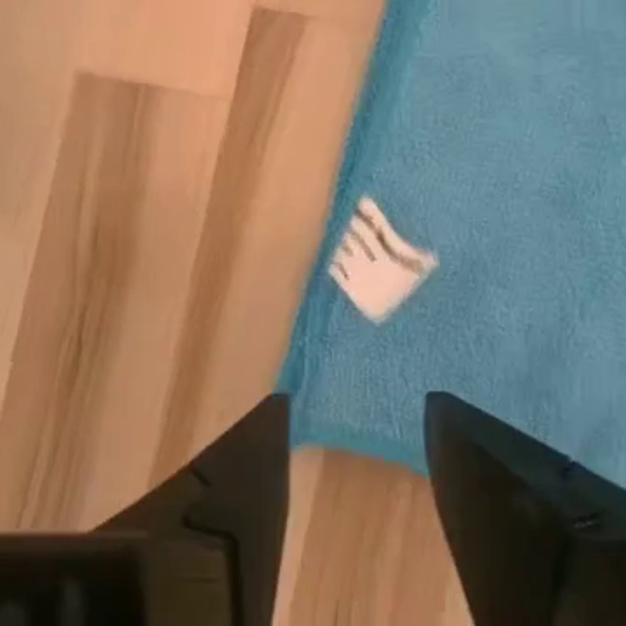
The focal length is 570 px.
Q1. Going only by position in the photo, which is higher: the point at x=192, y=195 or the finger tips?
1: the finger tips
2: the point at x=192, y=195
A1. 2

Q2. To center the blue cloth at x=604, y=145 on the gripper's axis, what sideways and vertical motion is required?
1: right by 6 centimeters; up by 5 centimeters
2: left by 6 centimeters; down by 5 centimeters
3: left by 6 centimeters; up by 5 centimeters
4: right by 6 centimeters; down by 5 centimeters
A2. 1

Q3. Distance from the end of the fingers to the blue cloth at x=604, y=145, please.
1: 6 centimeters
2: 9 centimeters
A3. 2

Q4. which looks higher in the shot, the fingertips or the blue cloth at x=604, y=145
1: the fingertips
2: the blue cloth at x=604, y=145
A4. 2

